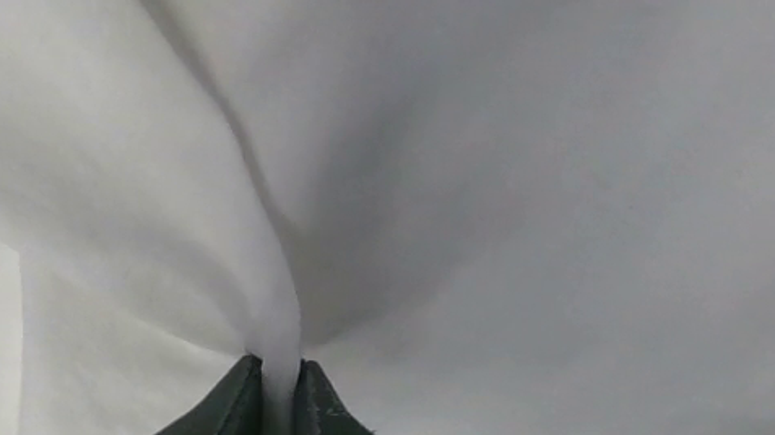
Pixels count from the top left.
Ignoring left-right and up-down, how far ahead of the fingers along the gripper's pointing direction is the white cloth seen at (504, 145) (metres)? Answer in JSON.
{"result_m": 0.028}
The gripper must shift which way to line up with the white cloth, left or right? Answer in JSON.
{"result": "right"}
